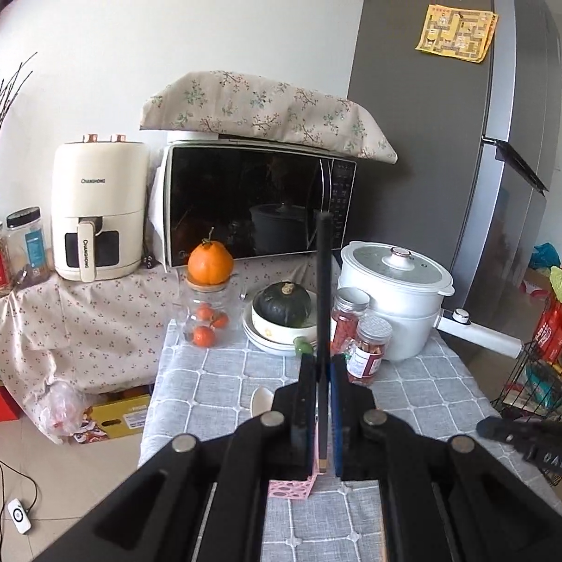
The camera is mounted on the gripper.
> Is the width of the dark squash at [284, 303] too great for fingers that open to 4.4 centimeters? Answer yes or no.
yes
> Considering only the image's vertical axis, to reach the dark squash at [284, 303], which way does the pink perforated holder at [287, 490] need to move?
up
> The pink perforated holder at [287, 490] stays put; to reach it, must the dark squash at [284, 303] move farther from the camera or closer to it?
closer
